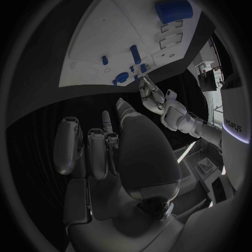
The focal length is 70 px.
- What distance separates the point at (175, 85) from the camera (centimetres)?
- It's roughly 95.9 centimetres from the lens.
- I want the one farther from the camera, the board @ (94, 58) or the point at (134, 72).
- That's the point at (134, 72).
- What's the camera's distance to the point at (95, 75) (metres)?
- Estimated at 0.211 metres.
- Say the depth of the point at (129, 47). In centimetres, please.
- I'd say 12.8 centimetres.
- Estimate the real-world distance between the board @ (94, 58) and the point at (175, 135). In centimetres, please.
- I'd say 139.7 centimetres.
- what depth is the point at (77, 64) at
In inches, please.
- 4.9 inches or so.
